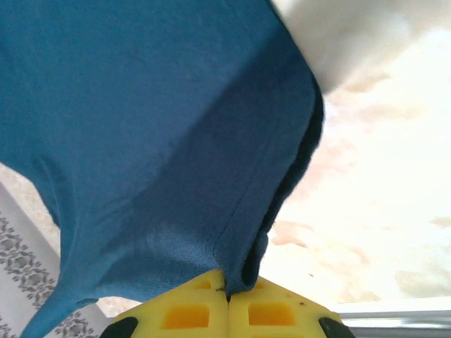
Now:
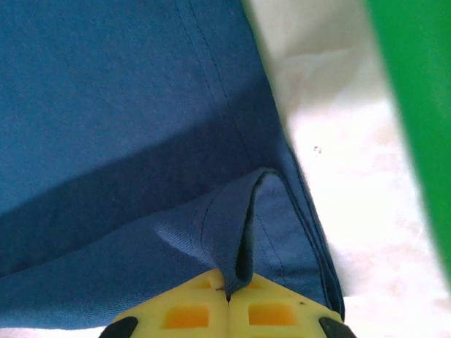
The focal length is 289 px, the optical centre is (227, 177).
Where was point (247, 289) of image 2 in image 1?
on the gripper
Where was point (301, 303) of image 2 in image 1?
on the gripper
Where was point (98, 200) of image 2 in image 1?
[101, 30]
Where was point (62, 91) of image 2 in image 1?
out of view
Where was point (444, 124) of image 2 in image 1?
out of view
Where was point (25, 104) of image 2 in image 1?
out of view
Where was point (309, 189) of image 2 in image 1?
out of view
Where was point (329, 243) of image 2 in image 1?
out of view
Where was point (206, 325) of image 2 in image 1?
on the gripper
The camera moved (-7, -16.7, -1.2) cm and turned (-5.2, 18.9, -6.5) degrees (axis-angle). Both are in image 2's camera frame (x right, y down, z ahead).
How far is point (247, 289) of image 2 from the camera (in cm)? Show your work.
Match in image 1: it moves with the camera, so can't triangulate
Depth ≈ 7.8 cm
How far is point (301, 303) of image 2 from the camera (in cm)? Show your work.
Match in image 1: it moves with the camera, so can't triangulate
Depth ≈ 7.0 cm
